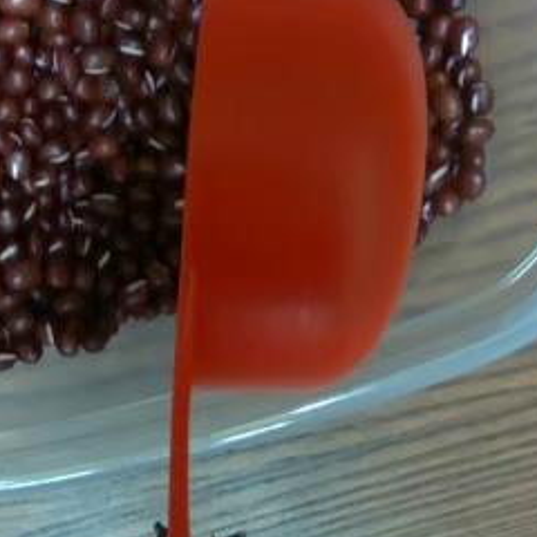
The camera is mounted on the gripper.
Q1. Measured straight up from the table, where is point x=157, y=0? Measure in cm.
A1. 2.8

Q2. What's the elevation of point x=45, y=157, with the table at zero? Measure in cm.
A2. 3.1

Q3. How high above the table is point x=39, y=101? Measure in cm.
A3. 2.8

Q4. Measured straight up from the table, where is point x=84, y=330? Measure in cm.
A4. 4.0

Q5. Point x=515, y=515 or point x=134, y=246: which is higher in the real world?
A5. point x=134, y=246

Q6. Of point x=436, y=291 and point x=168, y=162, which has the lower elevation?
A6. point x=436, y=291

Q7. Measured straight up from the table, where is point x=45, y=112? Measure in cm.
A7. 2.9

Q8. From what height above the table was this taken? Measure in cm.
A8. 19.0

